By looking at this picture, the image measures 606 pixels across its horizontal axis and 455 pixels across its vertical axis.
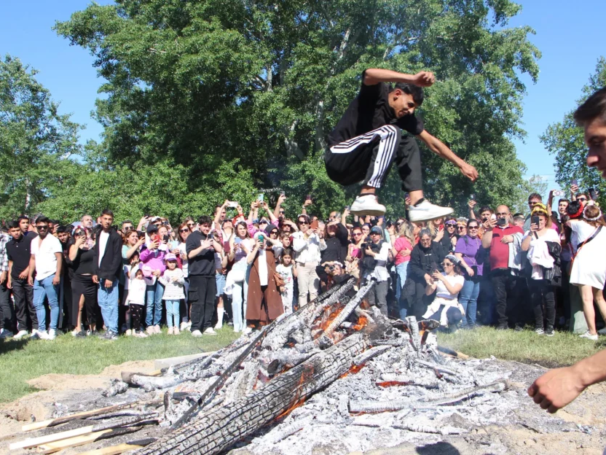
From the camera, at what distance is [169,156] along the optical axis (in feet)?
71.6

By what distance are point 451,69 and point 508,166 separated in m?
3.95

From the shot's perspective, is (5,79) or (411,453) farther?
(5,79)

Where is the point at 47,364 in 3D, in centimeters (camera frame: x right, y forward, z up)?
(-346, 753, -186)

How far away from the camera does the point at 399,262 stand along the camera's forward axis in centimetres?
990

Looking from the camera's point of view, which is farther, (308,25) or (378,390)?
(308,25)

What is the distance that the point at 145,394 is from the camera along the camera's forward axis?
598 cm

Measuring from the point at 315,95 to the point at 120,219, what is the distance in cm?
845

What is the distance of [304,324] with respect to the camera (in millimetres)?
6110

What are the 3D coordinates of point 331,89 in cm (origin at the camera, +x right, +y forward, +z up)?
(95, 1809, 455)

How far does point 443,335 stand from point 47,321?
7167 mm

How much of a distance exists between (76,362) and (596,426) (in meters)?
6.45

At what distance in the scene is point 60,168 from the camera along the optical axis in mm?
28868

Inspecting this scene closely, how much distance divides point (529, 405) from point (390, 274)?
502 cm

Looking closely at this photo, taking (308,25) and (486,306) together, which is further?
(308,25)

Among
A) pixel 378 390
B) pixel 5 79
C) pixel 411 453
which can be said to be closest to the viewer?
pixel 411 453

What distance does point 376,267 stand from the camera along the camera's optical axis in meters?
9.59

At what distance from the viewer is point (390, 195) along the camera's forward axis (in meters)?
17.9

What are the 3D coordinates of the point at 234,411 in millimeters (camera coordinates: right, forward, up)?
(-530, 4293, -1433)

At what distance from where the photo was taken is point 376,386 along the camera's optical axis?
5572 mm

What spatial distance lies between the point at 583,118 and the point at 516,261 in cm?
752

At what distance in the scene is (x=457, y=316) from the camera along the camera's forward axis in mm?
9464

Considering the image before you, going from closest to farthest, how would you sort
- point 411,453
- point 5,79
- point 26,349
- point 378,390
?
1. point 411,453
2. point 378,390
3. point 26,349
4. point 5,79
